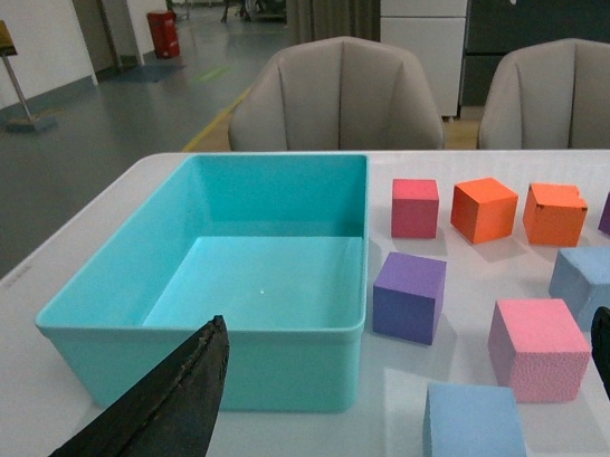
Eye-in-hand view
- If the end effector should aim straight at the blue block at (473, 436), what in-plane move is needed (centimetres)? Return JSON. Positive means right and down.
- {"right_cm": 6.4, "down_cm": 18.9}
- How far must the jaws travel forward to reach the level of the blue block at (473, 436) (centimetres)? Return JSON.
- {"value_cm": 9.6}
